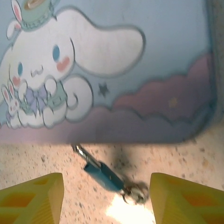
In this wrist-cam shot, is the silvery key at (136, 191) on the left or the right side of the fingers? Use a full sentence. For alignment with the silvery key at (136, 191), the direction of travel is right.
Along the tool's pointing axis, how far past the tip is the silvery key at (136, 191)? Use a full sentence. Counting only the direction the gripper points, the silvery key at (136, 191) is ahead of the jaw tips by 3.2cm.
